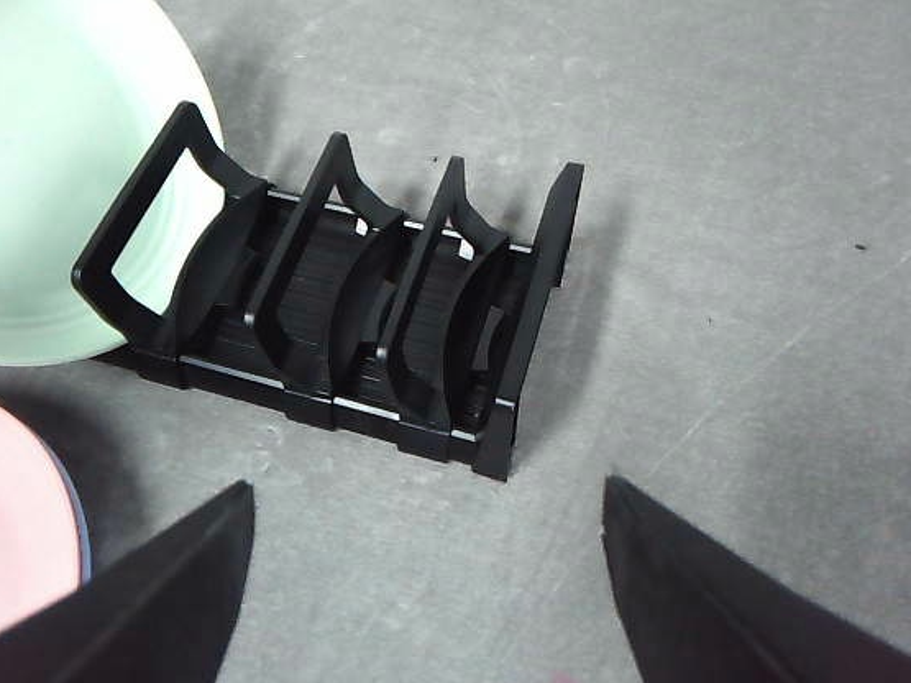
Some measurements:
### Relative to the gripper's current aim, how far over and up or down is the green plate at (2, 132) in inches?
left: 7.5 inches / up: 1.3 inches

### Does the rack at (363, 297) appear on the right-hand side relative to the gripper? (yes/no)
no

### gripper pushed 4.4 inches where it points... still short of the rack at (363, 297)? (yes/no)
yes

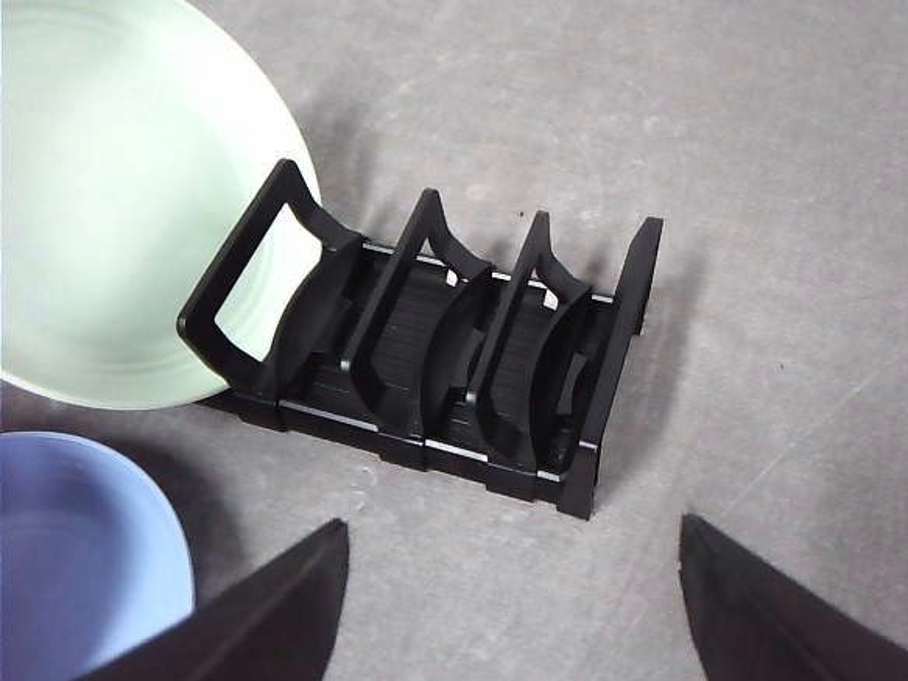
### Relative to the gripper's current aim, how far over and up or down is the green plate at (109, 204) in inches?
left: 7.5 inches / up: 1.0 inches

### Does the black rack at (454, 366) appear on the right-hand side relative to the gripper? (yes/no)
no

### gripper pushed 3.7 inches where it points... still short of the black rack at (454, 366)? (yes/no)
yes

